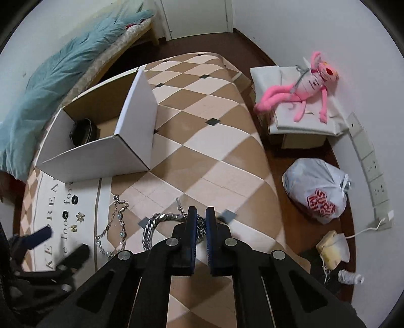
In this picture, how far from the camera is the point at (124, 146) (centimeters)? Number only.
12.5
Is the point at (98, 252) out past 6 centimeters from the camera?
yes
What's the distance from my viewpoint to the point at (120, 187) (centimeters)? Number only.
16.9
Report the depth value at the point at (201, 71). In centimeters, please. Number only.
25.0
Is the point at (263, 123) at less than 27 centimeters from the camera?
no
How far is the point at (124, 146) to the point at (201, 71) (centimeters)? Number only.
21.9
